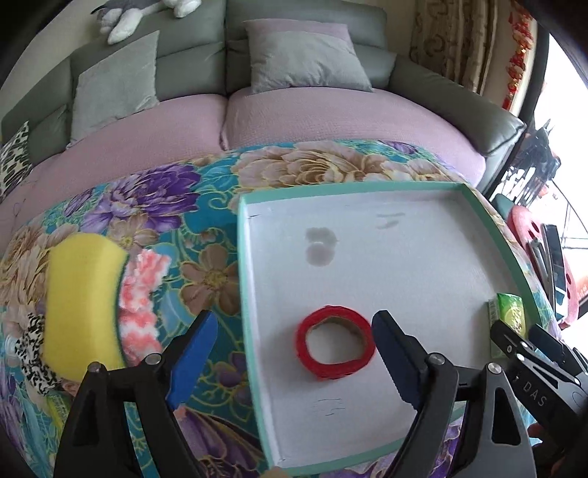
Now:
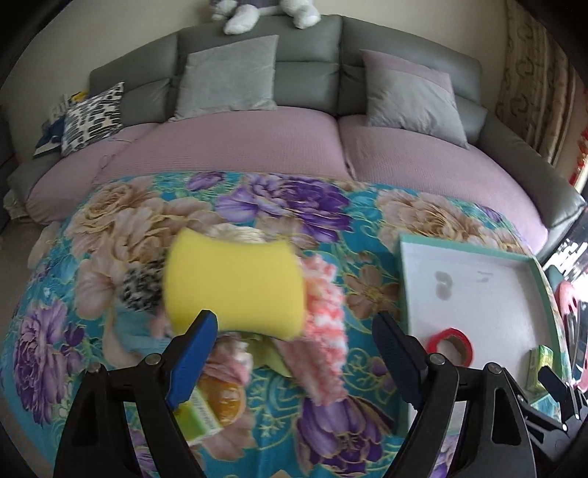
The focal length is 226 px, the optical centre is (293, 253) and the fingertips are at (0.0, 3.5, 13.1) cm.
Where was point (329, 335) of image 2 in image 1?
[137, 346]
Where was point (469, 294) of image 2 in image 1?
[365, 249]
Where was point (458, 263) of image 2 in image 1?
[344, 210]
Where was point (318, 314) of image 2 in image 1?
[123, 323]
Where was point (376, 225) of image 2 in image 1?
[227, 193]
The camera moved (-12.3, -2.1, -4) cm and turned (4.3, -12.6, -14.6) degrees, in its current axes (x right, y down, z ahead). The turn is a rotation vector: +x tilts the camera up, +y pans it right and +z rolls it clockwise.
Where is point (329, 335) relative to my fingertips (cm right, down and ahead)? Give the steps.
In image 1: (137, 346)
Lens distortion: too large to triangulate
Estimated depth ~ 17.3 cm
Right of the camera ~ 3.0 cm
Down from the camera ~ 6.7 cm
Offset = (right, down, depth) - fingertips = (3.0, 6.7, 17.3) - (0.0, 3.5, 13.1) = (3.0, 3.2, 4.2) cm
Would closing now pinch that exact spot? no
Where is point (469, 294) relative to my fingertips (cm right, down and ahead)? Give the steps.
In image 1: (365, 249)
Lens distortion: too large to triangulate
Estimated depth ~ 22.7 cm
Right of the camera ~ 23.2 cm
Down from the camera ~ 5.4 cm
Offset = (right, down, depth) - fingertips = (23.2, 5.4, 22.7) - (0.0, 3.5, 13.1) = (23.2, 1.9, 9.6) cm
Would closing now pinch that exact spot? no
